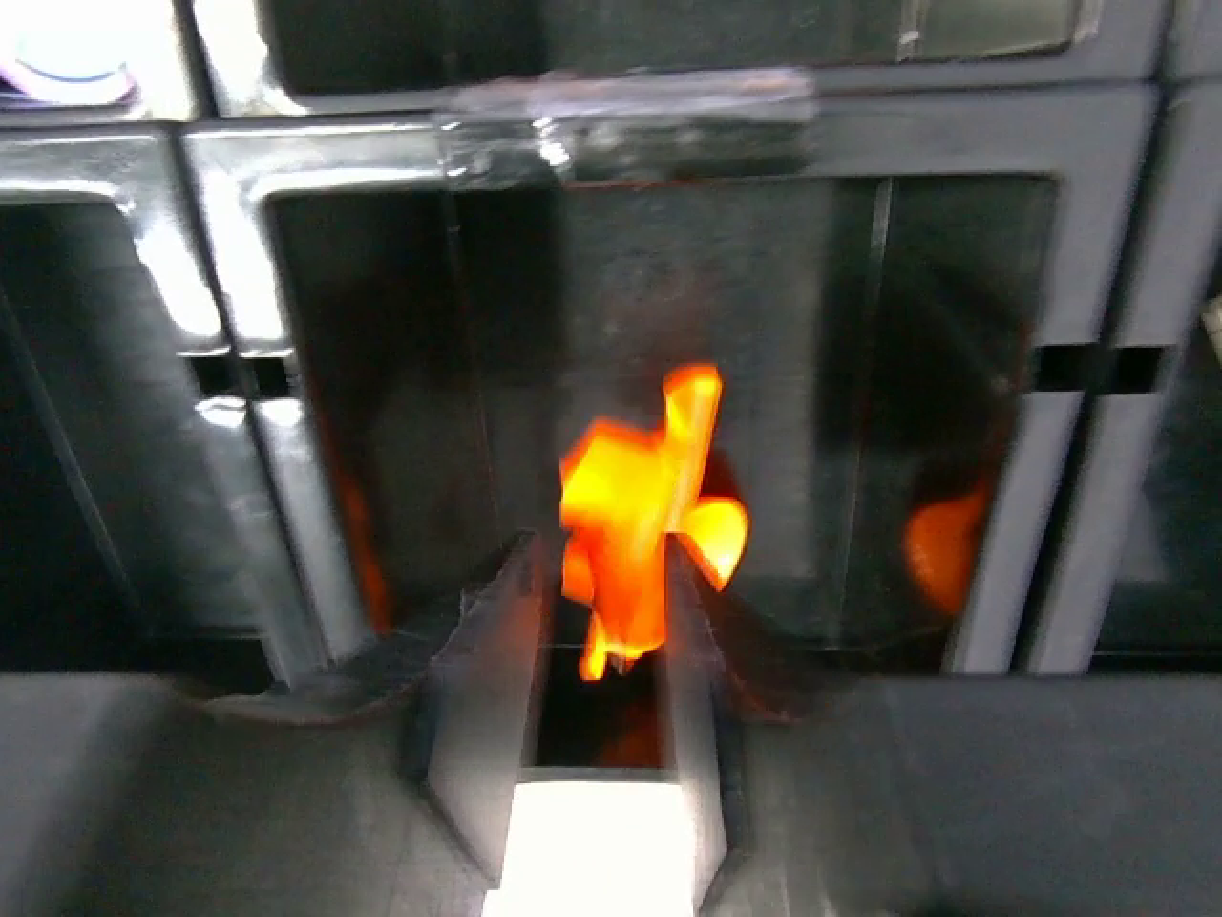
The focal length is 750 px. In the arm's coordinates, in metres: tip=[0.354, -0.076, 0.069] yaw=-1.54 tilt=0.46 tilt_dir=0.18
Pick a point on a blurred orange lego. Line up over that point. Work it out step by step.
Blurred orange lego: at (640, 497)
Where the gripper would land: (599, 544)
Gap right in the picture ≈ 0.008 m
Gap up in the picture ≈ 0.009 m
Picture right, in the arm's axes = (cos(yaw), sin(yaw)) = (cos(-1.54), sin(-1.54)) = (0.031, -1.000)
Picture up, in the arm's axes = (-sin(yaw), cos(yaw)) = (1.000, 0.031)
Move = gap right × picture right + gap up × picture up = 0.008 × (0.031, -1.000) + 0.009 × (1.000, 0.031) = (0.009, -0.008) m
Goal = tip + move = (0.354, -0.076) + (0.009, -0.008) = (0.363, -0.084) m
Length of the move = √(0.009² + (-0.008)²) = 0.012 m
Lined up before moving (within 0.02 m)? 0.012 < 0.02, so yes
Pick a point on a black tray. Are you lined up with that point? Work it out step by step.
Black tray: at (669, 106)
Where the gripper would land: (599, 544)
Gap right in the picture ≈ 0.013 m
Gap up in the picture ≈ 0.080 m
Picture right, in the arm's axes = (cos(yaw), sin(yaw)) = (cos(-1.54), sin(-1.54)) = (0.031, -1.000)
Picture up, in the arm's axes = (-sin(yaw), cos(yaw)) = (1.000, 0.031)
Move = gap right × picture right + gap up × picture up = 0.013 × (0.031, -1.000) + 0.080 × (1.000, 0.031) = (0.080, -0.011) m
Goal = tip + move = (0.354, -0.076) + (0.080, -0.011) = (0.434, -0.087) m
Length of the move = √(0.080² + (-0.011)²) = 0.081 m
Lined up (within 0.02 m)? 0.081 ≥ 0.02, so no
